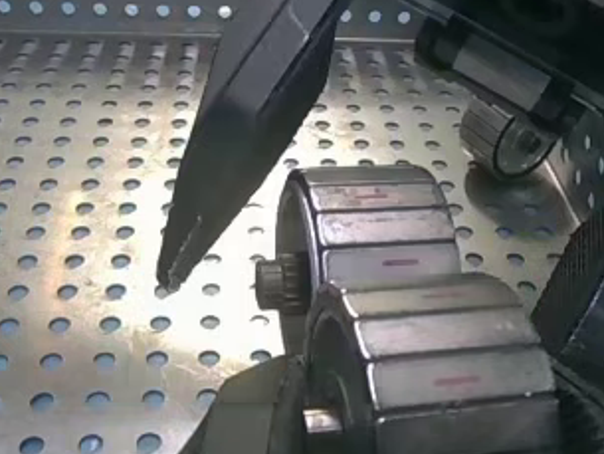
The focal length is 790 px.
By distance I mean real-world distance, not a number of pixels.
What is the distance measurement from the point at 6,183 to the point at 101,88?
7.5cm

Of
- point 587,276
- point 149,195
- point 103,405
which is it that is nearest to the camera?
point 587,276

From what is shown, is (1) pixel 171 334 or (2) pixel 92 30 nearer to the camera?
(1) pixel 171 334

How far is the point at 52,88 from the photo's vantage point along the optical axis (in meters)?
0.34

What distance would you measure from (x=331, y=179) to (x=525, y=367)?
43 mm

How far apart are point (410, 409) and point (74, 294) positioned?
178 millimetres

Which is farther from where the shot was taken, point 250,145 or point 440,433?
point 250,145

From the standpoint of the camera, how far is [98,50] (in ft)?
1.22

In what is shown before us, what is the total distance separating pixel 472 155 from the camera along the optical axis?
0.30 metres

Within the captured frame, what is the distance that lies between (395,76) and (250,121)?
0.798ft

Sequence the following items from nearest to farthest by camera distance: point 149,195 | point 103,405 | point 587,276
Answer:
1. point 587,276
2. point 103,405
3. point 149,195

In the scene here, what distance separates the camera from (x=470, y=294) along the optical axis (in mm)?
93

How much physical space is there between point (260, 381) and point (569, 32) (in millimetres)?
96

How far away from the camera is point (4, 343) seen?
218 millimetres

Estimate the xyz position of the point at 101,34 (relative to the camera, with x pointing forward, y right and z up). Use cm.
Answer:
(38.4, -9.5, 9.1)

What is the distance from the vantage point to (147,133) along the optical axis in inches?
12.33

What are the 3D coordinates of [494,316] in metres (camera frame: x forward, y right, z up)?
(0.090, 0.023, -0.011)

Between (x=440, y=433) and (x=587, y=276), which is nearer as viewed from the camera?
(x=440, y=433)

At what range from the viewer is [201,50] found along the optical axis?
375mm

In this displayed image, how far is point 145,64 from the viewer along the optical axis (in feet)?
1.19

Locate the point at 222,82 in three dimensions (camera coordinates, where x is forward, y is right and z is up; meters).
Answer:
(0.130, -0.013, 0.023)

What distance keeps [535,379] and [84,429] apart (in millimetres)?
142

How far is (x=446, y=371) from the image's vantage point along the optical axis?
8.3 cm
